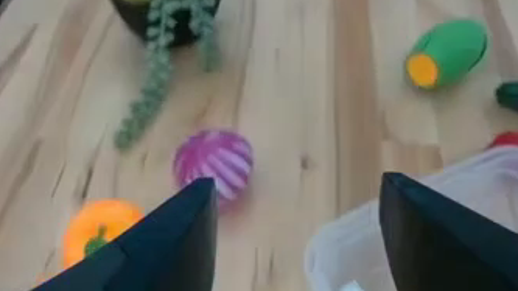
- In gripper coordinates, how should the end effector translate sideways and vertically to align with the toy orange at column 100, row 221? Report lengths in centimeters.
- The gripper should go 9.6 cm to the left and 10.3 cm down.
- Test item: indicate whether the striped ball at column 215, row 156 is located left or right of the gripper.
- Looks like left.
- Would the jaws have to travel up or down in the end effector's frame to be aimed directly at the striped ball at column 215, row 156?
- You'd move down.
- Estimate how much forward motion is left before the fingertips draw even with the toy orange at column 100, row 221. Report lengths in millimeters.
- Estimated 153 mm.
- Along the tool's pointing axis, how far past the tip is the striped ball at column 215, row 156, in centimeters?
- Roughly 19.6 cm.
